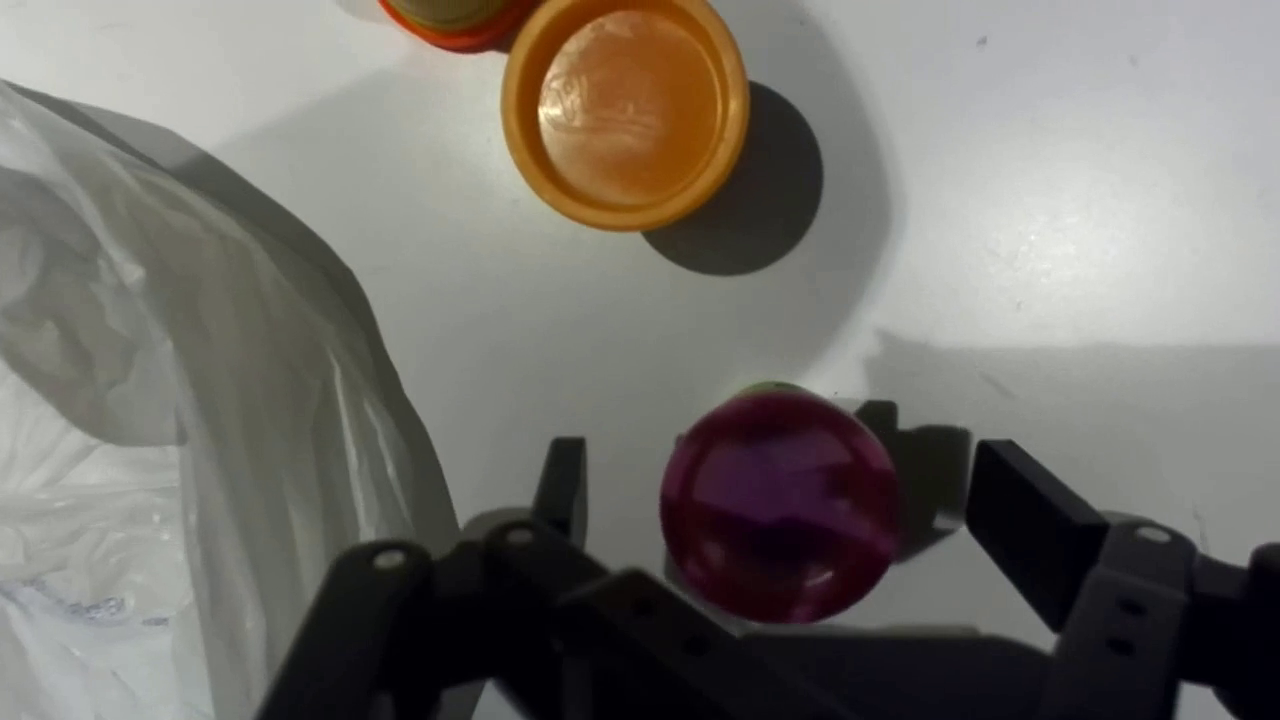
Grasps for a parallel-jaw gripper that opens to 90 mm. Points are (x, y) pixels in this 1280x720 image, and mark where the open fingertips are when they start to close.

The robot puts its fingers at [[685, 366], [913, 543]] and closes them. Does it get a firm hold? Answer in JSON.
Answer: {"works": true}

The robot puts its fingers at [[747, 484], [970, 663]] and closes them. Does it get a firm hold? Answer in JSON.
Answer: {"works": false, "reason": "finger_hits_object"}

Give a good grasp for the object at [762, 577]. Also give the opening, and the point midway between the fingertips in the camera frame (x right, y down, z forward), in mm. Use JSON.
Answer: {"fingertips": [[630, 477], [933, 470]], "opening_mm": 76, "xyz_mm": [34, 28, 188]}

